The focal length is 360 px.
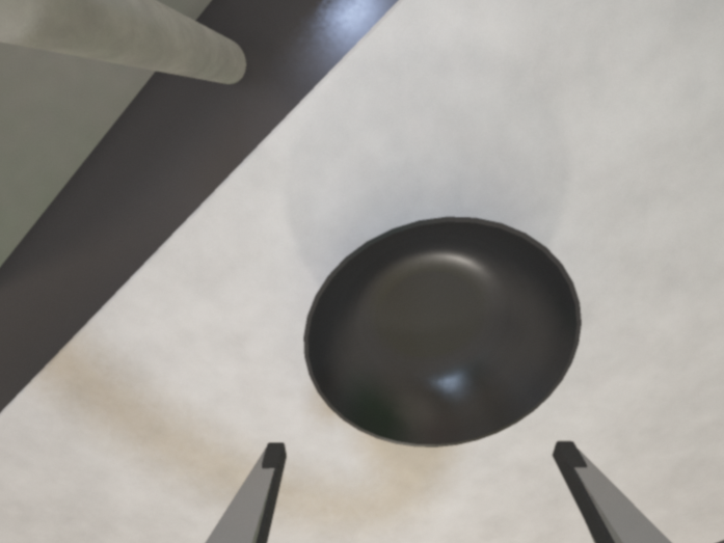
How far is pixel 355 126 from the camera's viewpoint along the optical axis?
0.226 meters

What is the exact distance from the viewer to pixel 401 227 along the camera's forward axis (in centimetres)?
20.5

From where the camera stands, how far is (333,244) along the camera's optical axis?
10.17 inches

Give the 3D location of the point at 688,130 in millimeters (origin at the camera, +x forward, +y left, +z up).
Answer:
(228, -206, 89)

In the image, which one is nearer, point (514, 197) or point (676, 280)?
point (514, 197)

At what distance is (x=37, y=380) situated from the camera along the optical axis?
30.7 centimetres

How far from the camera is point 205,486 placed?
364 mm

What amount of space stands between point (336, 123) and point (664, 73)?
0.649 ft

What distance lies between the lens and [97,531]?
0.392 metres

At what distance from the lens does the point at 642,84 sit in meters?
0.217

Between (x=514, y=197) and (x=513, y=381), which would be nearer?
(x=514, y=197)

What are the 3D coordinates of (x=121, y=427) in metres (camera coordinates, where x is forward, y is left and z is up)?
(0.330, 0.219, -0.142)

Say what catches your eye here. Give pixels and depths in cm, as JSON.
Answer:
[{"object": "bowl", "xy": [441, 331], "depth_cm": 28.4}]

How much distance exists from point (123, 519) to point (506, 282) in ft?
1.501

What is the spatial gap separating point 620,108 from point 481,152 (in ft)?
0.284

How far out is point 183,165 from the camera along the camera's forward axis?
36.06 inches

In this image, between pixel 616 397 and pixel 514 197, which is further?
pixel 616 397

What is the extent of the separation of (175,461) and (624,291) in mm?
423
